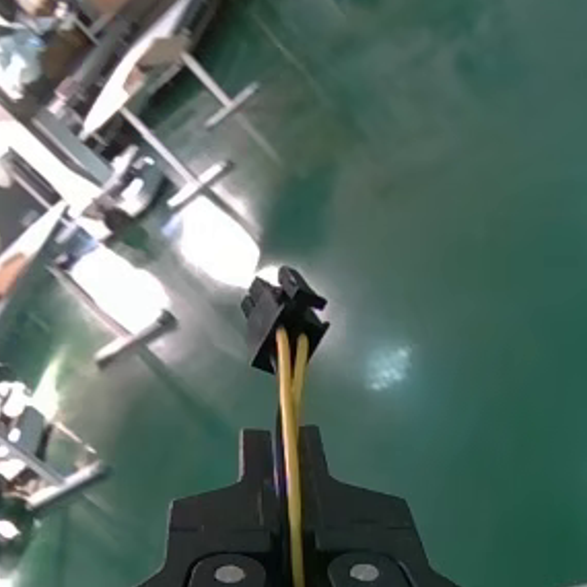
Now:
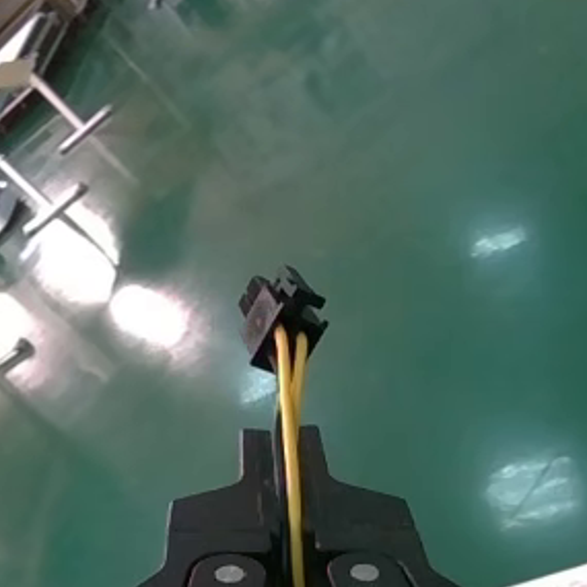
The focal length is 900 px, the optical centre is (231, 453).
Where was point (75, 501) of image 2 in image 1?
[213, 471]
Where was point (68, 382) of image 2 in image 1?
[210, 355]
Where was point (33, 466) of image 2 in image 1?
[172, 436]
